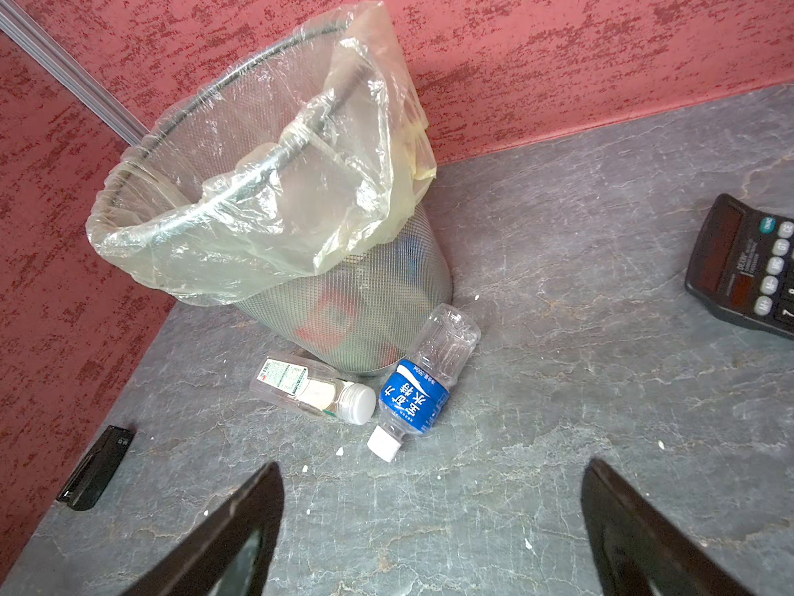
### Were the black calculator at (x=793, y=278) and the small bottle at (x=415, y=393) swapped, would the camera then see the small bottle at (x=415, y=393) to the left or right of the black calculator at (x=793, y=278)?
right

### To centre the black calculator at (x=793, y=278) in a zoomed-in view, which direction should the view window pan, right or left?
right

### If the image is read out row by row starting from the top, is the black calculator at (x=793, y=278) reached after the small bottle at (x=415, y=393)?
no

